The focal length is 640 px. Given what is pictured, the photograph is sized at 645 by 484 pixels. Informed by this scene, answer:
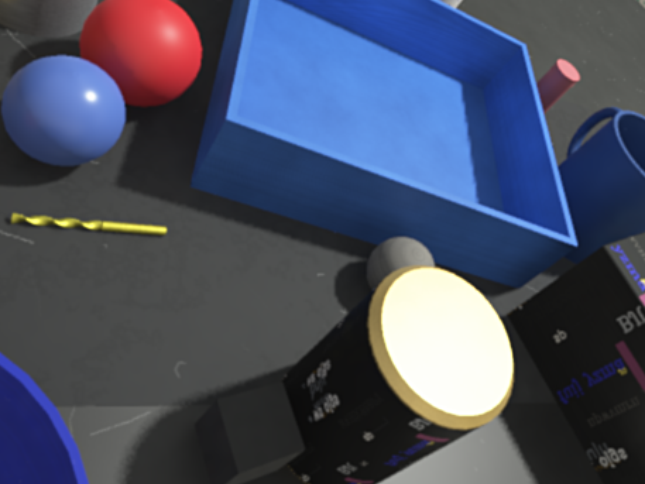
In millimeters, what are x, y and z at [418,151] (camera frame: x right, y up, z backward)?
(77, 73, -506)

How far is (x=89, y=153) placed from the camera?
34.3cm

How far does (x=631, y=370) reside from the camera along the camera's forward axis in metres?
0.383

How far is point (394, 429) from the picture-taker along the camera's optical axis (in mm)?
267

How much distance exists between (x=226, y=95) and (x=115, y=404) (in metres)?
0.173

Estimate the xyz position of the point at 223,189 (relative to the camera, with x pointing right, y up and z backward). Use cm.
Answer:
(-5.8, 3.2, -39.7)

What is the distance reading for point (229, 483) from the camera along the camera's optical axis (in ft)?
0.995

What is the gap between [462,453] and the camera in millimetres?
382

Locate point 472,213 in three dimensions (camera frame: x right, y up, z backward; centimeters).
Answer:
(9.7, 1.8, -40.6)

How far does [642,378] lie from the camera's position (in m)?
0.378

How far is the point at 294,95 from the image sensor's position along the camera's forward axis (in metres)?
0.475

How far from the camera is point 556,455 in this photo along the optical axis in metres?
0.411

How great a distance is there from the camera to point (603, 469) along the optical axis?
41.2 cm
